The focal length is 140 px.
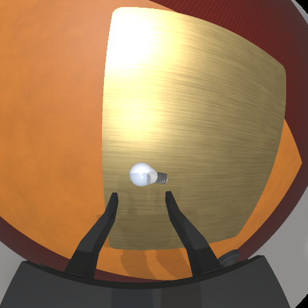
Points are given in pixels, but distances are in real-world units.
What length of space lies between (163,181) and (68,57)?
0.645 ft

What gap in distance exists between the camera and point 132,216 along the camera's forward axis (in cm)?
20.1

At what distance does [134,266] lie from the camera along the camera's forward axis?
0.270m

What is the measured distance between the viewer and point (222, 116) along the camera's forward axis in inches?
6.49

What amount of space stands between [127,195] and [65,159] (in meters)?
0.100

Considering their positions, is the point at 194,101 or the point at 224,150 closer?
the point at 194,101

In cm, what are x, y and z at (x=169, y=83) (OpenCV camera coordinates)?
(2.0, -8.1, 14.4)

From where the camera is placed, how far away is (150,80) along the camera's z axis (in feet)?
0.460

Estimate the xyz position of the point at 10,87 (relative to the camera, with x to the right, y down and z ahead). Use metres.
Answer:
(-0.215, -0.105, 0.106)

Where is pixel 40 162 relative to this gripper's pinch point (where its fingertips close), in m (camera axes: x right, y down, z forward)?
(-0.156, -0.029, 0.027)

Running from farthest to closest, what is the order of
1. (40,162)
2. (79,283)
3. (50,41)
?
(40,162)
(50,41)
(79,283)

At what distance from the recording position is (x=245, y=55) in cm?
13.7

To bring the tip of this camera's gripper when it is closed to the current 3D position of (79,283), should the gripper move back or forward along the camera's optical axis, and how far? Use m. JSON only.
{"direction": "back", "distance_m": 0.098}

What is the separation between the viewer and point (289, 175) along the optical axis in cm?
24.2

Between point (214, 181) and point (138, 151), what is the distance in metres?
0.127

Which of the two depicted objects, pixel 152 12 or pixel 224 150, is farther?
pixel 224 150

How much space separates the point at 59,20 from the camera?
0.089m

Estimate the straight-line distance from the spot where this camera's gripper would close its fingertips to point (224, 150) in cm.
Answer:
13.4

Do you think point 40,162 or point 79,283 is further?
point 40,162

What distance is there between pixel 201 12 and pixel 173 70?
138.3 centimetres

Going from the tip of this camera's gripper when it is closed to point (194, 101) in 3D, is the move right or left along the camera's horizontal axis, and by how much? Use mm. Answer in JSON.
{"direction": "right", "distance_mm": 62}

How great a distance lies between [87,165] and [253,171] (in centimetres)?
27.3

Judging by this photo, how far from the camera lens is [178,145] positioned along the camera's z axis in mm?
170

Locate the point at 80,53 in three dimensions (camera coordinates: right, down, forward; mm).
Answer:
(-84, -123, 117)

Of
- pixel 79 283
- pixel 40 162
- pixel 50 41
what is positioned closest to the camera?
pixel 79 283

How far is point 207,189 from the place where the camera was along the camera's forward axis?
0.660ft

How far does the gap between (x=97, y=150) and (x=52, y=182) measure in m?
0.097
